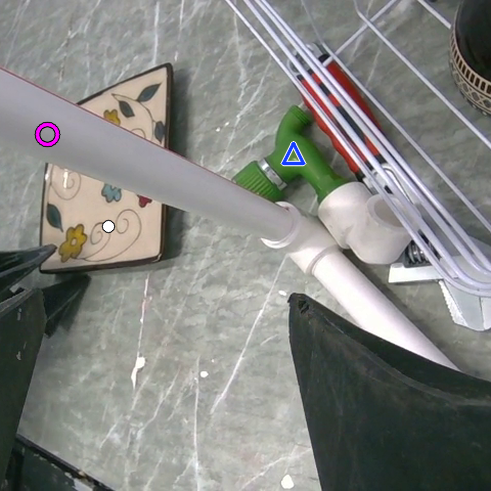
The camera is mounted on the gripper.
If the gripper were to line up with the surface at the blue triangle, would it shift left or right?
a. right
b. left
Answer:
a
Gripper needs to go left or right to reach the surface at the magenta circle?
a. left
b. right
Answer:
a
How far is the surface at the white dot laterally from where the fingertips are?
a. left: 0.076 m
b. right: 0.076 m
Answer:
a
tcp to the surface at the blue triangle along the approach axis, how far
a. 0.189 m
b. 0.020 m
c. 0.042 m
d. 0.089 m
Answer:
a
